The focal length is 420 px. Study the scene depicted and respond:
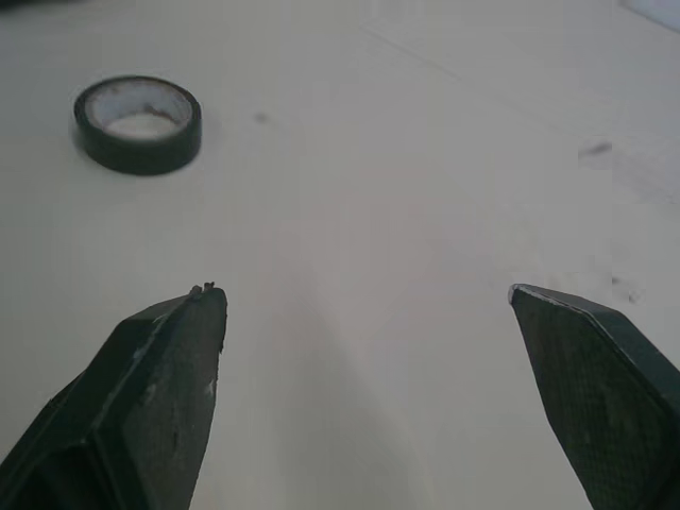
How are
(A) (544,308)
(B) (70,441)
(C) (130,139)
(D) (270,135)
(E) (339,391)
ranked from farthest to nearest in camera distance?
(D) (270,135) > (C) (130,139) > (E) (339,391) > (A) (544,308) > (B) (70,441)

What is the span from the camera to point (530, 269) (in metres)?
0.197

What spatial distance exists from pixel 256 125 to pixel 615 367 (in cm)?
19.3

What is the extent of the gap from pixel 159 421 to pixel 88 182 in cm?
14.6

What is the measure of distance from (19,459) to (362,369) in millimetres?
105

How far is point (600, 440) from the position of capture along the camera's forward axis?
0.067 m

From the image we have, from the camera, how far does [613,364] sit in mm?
64

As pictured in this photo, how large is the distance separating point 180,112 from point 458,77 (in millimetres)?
198

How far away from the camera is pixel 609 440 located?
65mm

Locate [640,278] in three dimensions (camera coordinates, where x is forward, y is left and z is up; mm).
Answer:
(213, -156, -11)

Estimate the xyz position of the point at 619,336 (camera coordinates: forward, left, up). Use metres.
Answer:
(0.066, -0.045, -0.013)

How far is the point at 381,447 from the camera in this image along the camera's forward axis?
0.419ft

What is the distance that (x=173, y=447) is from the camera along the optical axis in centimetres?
6.6

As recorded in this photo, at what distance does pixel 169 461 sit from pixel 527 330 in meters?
0.076

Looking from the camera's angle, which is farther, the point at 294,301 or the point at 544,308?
the point at 294,301

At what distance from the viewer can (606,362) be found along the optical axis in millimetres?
66

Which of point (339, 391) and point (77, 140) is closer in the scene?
point (339, 391)

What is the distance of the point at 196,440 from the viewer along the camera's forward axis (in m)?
0.076

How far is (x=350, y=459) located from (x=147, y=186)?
0.136 m

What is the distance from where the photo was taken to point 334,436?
127 mm

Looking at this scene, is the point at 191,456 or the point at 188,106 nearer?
the point at 191,456

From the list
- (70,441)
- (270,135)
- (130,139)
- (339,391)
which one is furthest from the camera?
(270,135)

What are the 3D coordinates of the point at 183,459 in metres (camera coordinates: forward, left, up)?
(0.069, 0.026, -0.034)
